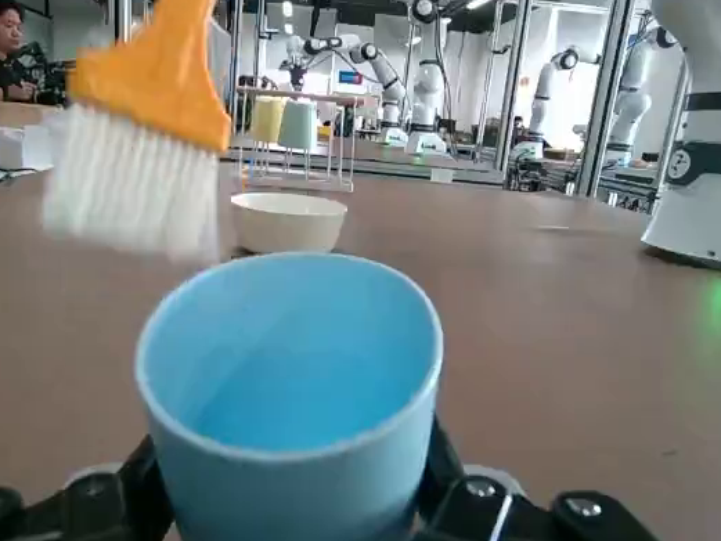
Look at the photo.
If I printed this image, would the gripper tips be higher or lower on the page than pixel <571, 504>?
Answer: higher
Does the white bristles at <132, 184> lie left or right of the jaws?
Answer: left
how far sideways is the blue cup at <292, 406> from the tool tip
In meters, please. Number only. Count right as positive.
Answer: -0.003
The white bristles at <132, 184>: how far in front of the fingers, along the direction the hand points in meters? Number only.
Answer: 0.035
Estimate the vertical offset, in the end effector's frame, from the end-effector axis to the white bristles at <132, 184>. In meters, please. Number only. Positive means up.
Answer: +0.070
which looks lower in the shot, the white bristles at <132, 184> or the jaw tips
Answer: the jaw tips
